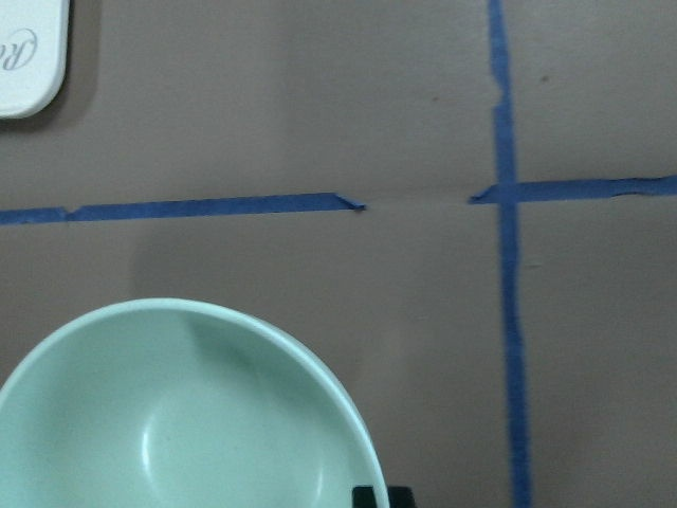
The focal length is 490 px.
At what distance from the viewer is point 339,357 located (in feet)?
0.874

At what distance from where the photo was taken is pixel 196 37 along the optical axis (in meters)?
0.291

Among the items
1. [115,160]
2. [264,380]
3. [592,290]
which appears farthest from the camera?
[115,160]

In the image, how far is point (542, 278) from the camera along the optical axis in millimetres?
245

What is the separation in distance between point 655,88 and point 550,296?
112 mm

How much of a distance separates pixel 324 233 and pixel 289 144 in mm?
54

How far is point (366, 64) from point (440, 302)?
0.135 meters

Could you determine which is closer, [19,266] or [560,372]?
[560,372]

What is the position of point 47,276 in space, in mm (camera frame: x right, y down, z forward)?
(-186, 15, 310)

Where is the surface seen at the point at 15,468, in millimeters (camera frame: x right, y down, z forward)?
(-116, 77, 173)

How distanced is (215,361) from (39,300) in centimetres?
19.1

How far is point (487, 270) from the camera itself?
0.250 metres

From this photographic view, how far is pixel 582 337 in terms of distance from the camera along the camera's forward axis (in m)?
0.240

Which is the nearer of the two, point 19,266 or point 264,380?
point 264,380

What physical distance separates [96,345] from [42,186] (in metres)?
0.189

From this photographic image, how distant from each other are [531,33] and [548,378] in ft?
0.571

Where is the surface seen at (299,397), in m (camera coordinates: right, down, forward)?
(-0.015, 0.055, 0.185)

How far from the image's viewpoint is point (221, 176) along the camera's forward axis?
284 millimetres

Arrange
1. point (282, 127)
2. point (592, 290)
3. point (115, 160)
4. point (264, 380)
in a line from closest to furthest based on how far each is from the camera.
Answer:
point (264, 380), point (592, 290), point (282, 127), point (115, 160)

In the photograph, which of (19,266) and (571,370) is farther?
(19,266)

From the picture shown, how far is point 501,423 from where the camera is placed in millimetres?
247

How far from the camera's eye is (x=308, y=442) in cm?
18.6

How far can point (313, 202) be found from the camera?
0.272 metres
